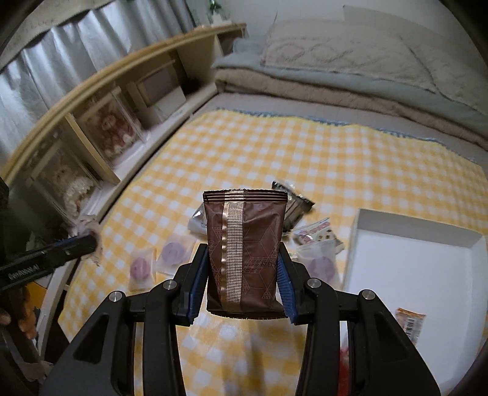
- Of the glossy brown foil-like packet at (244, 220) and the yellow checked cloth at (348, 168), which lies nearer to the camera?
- The glossy brown foil-like packet.
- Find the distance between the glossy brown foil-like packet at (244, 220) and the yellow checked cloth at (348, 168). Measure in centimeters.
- Approximately 32.1 centimeters.
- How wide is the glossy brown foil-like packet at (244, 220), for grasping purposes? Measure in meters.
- Approximately 0.039 meters.
